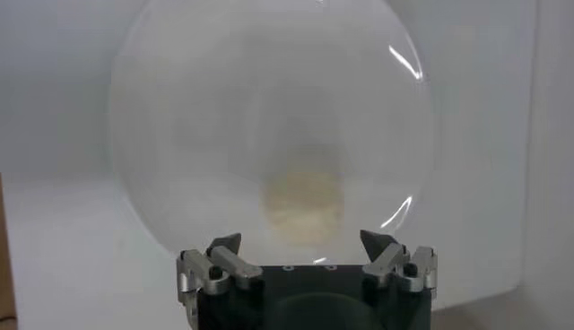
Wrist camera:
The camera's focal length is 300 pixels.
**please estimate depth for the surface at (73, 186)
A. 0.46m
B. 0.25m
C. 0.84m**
B. 0.25m

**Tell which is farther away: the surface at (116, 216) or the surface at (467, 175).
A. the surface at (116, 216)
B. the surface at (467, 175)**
B. the surface at (467, 175)

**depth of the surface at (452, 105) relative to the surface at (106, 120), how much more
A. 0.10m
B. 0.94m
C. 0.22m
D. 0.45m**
A. 0.10m

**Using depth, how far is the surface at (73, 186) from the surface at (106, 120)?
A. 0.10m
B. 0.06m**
B. 0.06m

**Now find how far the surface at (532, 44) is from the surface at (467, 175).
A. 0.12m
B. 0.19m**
B. 0.19m

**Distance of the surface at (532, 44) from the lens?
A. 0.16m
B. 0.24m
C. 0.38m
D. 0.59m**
C. 0.38m

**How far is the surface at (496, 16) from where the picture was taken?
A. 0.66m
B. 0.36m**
B. 0.36m

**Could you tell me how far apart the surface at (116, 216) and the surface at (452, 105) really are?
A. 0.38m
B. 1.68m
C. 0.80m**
A. 0.38m

